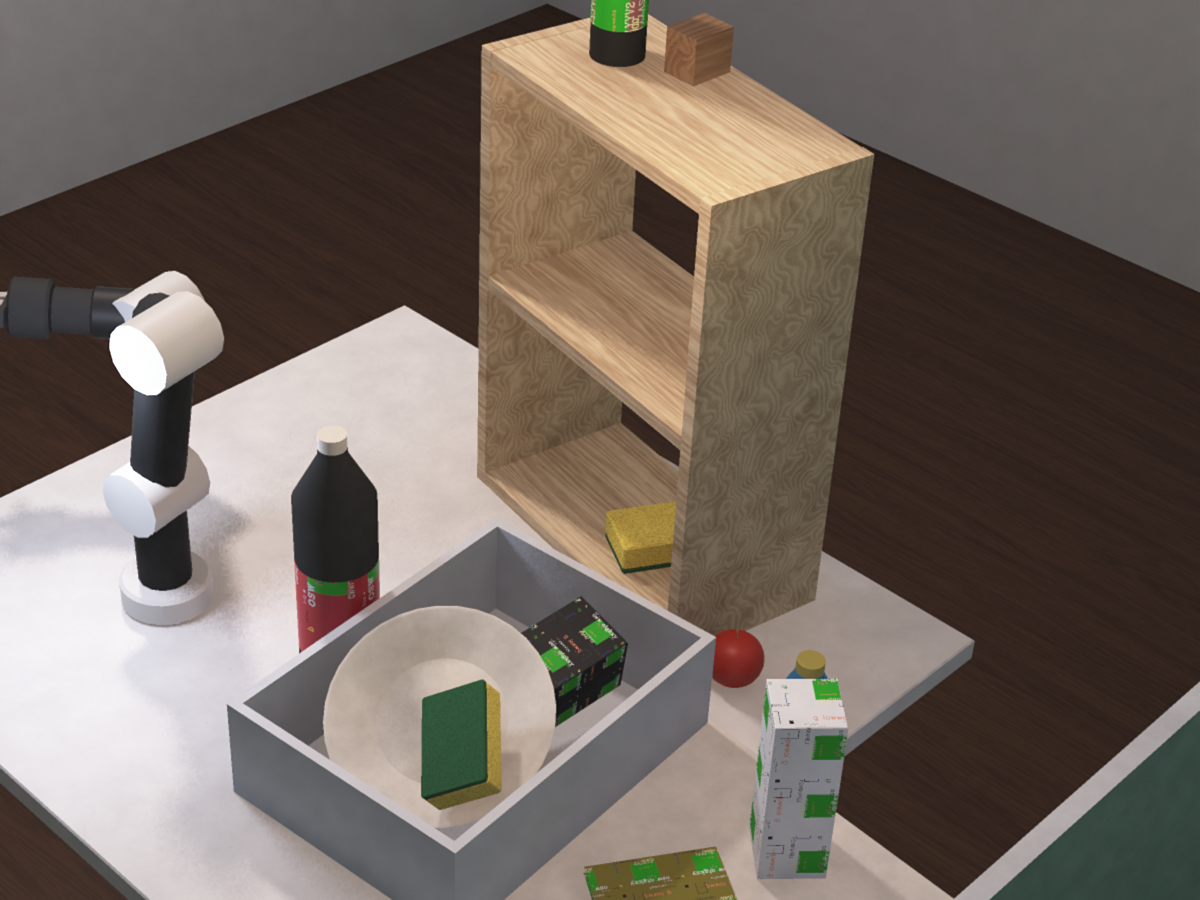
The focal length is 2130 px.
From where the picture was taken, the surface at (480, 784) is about 6.6 feet away.
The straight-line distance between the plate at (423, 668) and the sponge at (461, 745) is 0.4 feet.
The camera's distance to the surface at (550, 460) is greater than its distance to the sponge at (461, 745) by 1.9 feet.
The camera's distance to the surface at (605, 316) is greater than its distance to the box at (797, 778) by 1.2 feet.
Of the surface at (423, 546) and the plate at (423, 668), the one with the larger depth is the surface at (423, 546).
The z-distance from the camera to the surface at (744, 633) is 7.5 feet.
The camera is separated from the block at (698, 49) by 7.2 feet.
